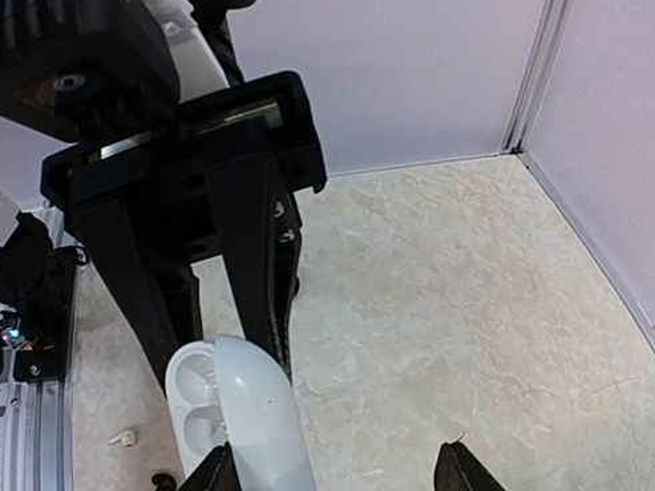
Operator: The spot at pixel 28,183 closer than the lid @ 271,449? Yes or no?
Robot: no
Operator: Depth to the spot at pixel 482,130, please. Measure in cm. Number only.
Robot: 75
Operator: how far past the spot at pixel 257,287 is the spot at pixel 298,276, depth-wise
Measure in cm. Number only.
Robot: 43
